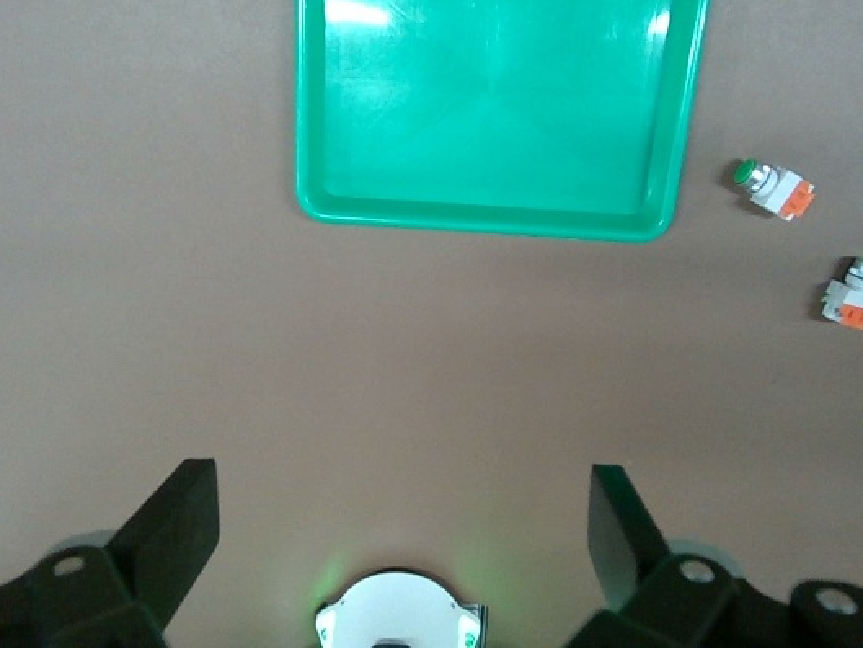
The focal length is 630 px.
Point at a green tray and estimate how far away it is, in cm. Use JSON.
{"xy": [498, 72], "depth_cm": 55.2}
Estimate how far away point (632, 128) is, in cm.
56.5
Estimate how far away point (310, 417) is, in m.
0.655
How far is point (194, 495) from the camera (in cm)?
13.7
